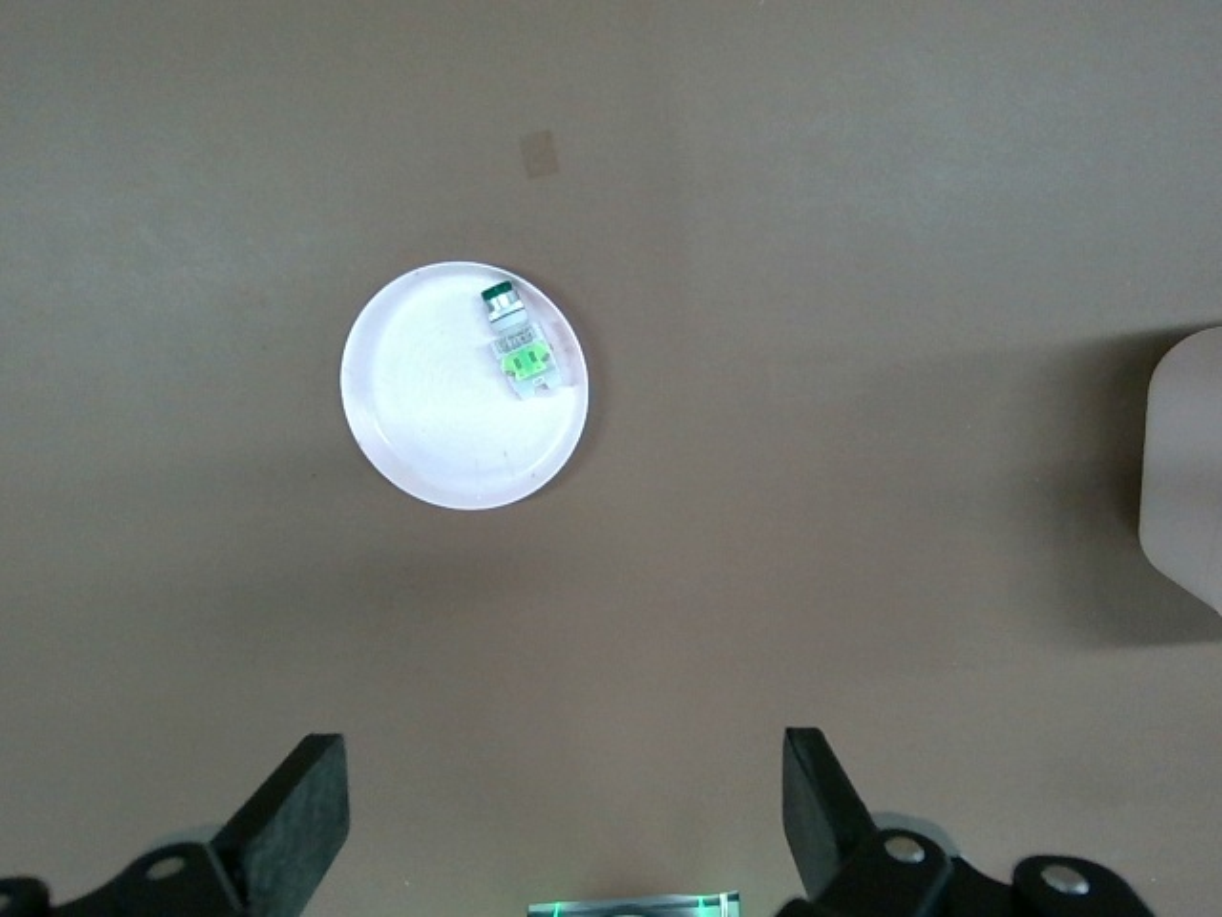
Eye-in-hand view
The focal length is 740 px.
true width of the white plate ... 18 cm
